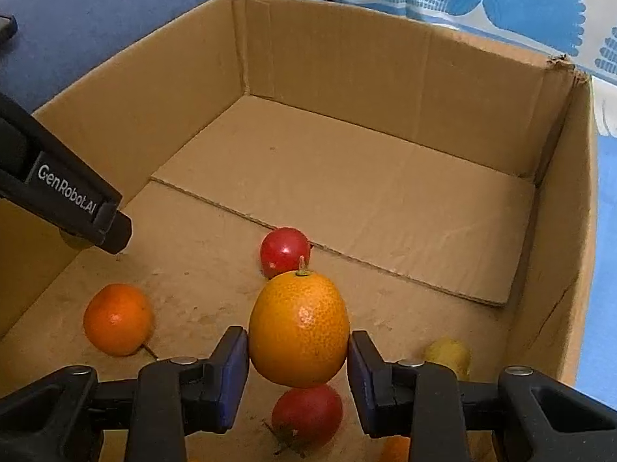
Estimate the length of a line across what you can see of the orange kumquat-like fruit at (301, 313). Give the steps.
True span ≈ 3.4 cm
Edges: (289, 386), (309, 271)
Apparent span = √((309 − 289)² + (386 − 271)²) = 117 px
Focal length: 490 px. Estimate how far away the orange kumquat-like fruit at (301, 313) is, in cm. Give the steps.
Distance from the camera = focal length × true span ÷ apparent span = 490 × 3.4 ÷ 117 = 14.2 cm
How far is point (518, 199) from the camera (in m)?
0.329
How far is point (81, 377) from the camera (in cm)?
8.8
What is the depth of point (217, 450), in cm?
21.5
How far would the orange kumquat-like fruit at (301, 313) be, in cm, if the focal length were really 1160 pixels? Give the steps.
Distance from the camera = focal length × true span ÷ apparent span = 1160 × 3.4 ÷ 117 = 33.7 cm
